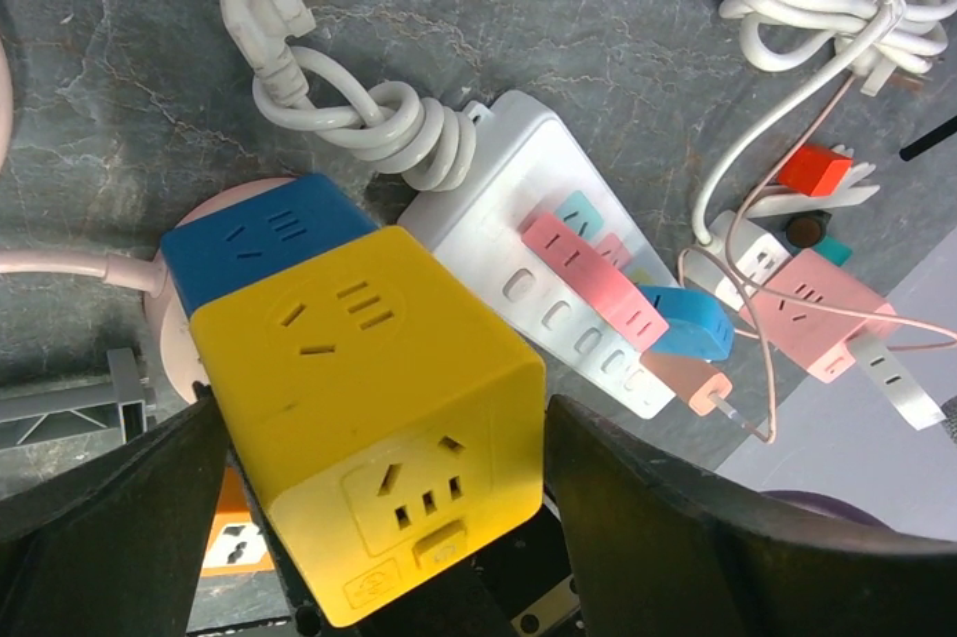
A horizontal line sweeps down the photo from the top edge. Which of the white power strip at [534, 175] or the yellow cube adapter does it touch first?
The white power strip
In a coordinate system for this image where y increases upward, would the white power strip get a lower y value than the yellow cube adapter?
No
Suppose the white power strip stays put and the blue cube at [290, 224] is blown away from it. Would the blue cube at [290, 224] drift to the right in the photo?
No
Starting at the camera, which would the arm touch after the shorter straight move, the yellow cube adapter or the blue cube at [290, 224]?
The yellow cube adapter
Shifting the gripper to the camera's left: is that moving closer to the white power strip?
No
Should a rope on the blue cube at [290, 224] be pulled rightwards to centre it in the frame?
Yes
